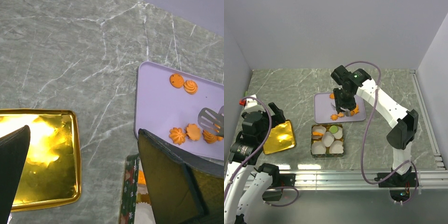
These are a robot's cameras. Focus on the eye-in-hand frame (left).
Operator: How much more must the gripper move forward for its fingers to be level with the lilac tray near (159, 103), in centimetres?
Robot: Approximately 23.2 cm
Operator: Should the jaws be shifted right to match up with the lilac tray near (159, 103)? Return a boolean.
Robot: True
